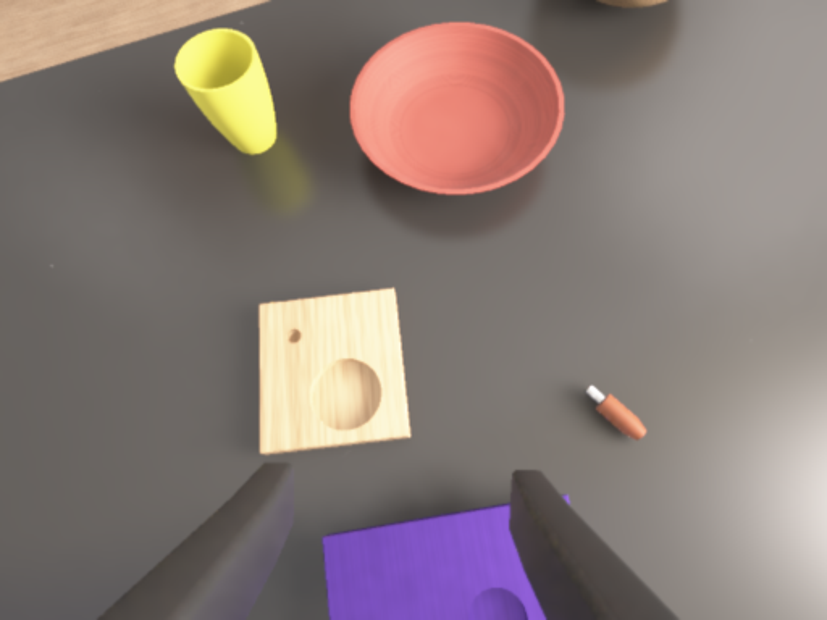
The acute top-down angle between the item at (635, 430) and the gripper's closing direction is 44°.
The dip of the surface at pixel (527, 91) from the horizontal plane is 41°.
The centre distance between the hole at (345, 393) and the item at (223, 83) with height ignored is 8 inches.
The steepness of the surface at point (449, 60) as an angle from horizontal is 38°.
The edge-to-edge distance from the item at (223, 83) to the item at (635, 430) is 10 inches.
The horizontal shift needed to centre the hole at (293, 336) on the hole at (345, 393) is 2 inches.
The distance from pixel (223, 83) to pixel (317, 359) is 8 inches.
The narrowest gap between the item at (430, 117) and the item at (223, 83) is 2 inches.
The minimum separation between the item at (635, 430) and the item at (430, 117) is 5 inches.
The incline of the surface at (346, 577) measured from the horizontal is 0°.
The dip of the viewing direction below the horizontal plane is 70°.
